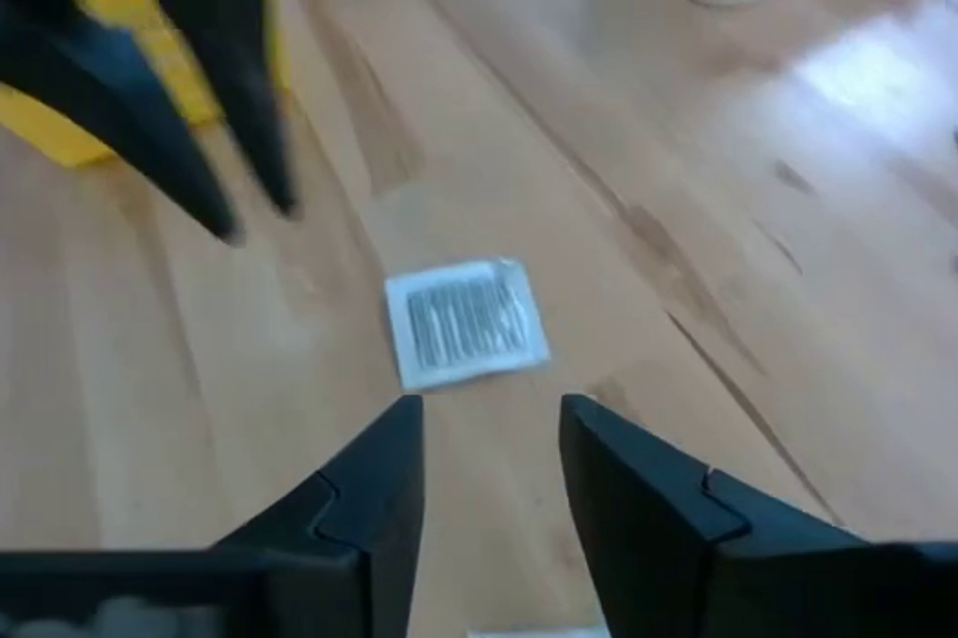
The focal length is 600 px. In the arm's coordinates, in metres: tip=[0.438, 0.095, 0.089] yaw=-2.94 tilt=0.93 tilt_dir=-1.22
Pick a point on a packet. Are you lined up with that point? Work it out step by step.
Packet: pixel (467, 324)
Where the gripper would land if lowered vertically: (538, 542)
Gap right in the image ~ -0.021 m
Gap up in the image ~ 0.082 m
Image right, in the arm's axes = (cos(yaw), sin(yaw)) = (cos(-2.94), sin(-2.94)) = (-0.980, -0.200)
Image up, in the arm's axes = (-sin(yaw), cos(yaw)) = (0.200, -0.980)
Move = gap right * image right + gap up * image up = -0.021 * (-0.980, -0.200) + 0.082 * (0.200, -0.980) = (0.037, -0.076) m
New position = tip + move = (0.438, 0.095) + (0.037, -0.076) = (0.475, 0.019) m
Length of the move = sqrt(0.037**2 + (-0.076)**2) = 0.085 m
Lined up (within 0.02 m)? 0.085 >= 0.02, so no
